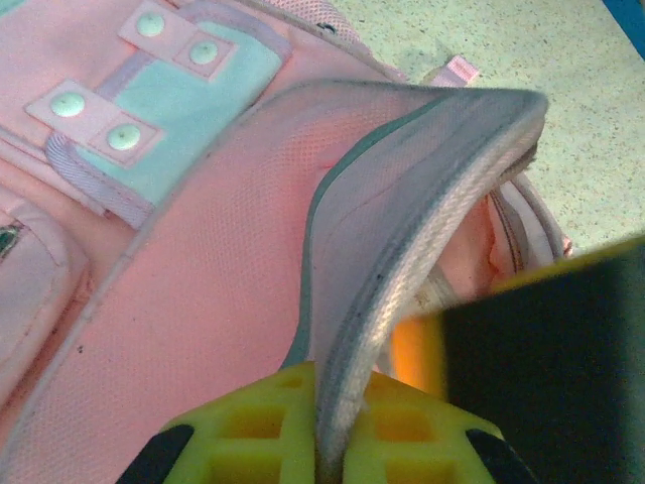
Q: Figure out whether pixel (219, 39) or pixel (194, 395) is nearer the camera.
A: pixel (194, 395)
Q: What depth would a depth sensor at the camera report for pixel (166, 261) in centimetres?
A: 14.5 centimetres
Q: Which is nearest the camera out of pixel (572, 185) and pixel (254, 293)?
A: pixel (254, 293)
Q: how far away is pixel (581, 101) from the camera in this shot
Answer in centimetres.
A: 37.4 centimetres
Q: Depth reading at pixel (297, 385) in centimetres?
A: 7.9 centimetres
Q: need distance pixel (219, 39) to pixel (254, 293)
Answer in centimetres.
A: 12.6 centimetres
